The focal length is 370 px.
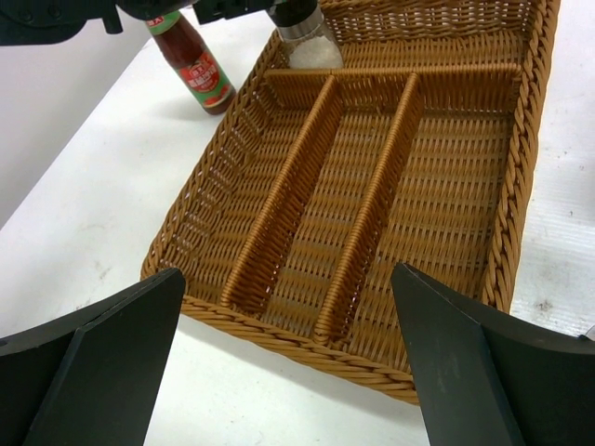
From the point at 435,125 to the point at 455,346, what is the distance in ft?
1.03

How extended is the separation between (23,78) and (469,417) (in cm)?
79.6

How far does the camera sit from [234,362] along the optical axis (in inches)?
12.86

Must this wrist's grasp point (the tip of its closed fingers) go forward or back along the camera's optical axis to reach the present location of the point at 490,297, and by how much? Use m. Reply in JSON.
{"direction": "forward", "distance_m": 0.069}

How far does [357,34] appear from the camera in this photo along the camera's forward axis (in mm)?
449

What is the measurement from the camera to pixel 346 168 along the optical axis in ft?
1.22

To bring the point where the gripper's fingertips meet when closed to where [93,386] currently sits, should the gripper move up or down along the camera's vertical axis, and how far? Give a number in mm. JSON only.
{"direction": "down", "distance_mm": 18}

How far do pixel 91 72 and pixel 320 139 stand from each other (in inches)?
23.12

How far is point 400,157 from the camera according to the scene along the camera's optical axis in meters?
0.32

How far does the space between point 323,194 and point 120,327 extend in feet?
0.94

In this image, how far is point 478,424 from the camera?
0.261 feet

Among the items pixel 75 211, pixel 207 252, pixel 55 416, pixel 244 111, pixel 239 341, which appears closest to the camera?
pixel 55 416

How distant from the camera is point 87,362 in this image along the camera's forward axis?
0.267ft

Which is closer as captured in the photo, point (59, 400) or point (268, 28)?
point (59, 400)

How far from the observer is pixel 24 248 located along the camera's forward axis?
53.2 centimetres

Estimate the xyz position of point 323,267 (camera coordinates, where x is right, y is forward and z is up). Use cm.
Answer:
(2.1, 32.8, -3.7)

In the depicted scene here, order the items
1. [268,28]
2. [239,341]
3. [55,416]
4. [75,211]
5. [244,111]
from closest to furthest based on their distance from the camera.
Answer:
[55,416] → [239,341] → [244,111] → [75,211] → [268,28]

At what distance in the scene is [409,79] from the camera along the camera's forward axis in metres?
0.33

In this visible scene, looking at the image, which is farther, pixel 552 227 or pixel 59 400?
pixel 552 227

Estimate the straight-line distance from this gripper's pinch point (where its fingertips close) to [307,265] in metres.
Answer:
0.19

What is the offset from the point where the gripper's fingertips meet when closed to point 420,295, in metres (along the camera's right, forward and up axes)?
(0.043, -0.034, -0.002)

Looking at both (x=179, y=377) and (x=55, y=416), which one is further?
(x=179, y=377)

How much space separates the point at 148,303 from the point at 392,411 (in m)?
0.22

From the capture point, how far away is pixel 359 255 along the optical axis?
27.8 centimetres

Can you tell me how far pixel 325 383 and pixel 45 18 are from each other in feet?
0.99

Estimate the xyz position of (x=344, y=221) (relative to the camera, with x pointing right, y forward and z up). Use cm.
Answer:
(4.2, 34.3, 0.4)

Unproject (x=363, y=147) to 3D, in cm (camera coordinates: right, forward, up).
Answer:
(6.6, 37.7, 8.1)
